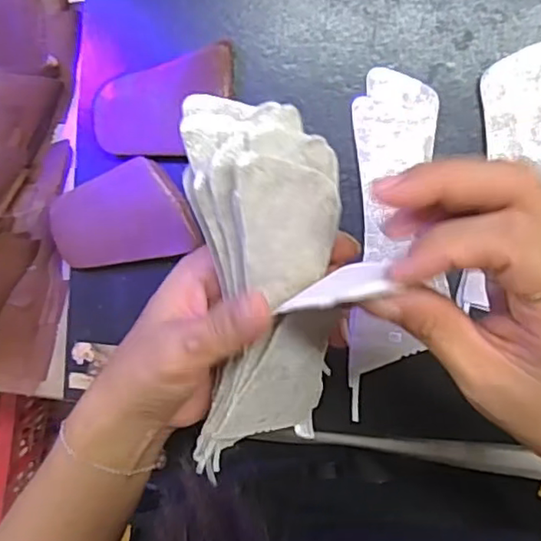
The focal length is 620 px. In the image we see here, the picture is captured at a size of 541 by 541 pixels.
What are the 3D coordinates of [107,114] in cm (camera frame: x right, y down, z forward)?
(-9.7, -9.2, 36.3)

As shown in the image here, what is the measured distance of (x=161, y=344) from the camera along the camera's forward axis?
251 millimetres

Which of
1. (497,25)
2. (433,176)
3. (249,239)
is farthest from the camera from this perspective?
(497,25)

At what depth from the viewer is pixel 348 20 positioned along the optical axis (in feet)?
1.172

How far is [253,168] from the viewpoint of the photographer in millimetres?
225

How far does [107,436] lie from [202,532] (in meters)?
0.072

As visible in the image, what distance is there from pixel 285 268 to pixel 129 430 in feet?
0.369

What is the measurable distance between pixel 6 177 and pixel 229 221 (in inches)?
7.67

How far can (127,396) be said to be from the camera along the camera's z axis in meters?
0.271

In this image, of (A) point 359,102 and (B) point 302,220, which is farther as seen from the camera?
(A) point 359,102

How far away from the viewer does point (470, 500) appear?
35.4 cm

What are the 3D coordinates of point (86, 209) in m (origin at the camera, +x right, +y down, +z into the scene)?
(-0.111, -0.036, 0.368)

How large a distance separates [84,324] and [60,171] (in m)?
0.100

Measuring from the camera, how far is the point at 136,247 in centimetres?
37.1

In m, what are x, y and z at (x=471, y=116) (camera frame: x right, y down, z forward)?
(0.115, -0.088, 0.355)

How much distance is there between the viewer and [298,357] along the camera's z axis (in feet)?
0.926

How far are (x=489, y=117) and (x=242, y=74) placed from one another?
144 millimetres

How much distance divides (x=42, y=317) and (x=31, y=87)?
14.5 centimetres

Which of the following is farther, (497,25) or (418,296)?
(497,25)

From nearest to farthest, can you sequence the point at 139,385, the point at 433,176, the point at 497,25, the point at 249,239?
the point at 433,176
the point at 249,239
the point at 139,385
the point at 497,25

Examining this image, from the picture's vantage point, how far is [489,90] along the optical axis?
0.350 meters

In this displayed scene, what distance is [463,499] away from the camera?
0.355 metres
